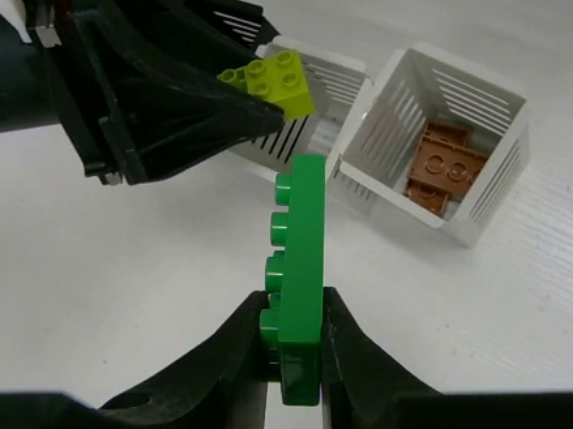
In camera coordinates, the green brick seen at (x=300, y=236) has a depth of 13 centimetres.
The range from the camera to pixel (x=548, y=329) is 33 centimetres.
In the real scene, the green brick seen at (x=300, y=236) and pixel (x=548, y=329) are separated by 27 centimetres, point to point.
Of the pair pixel (x=544, y=64) and pixel (x=259, y=184), the one farther out is pixel (x=259, y=184).
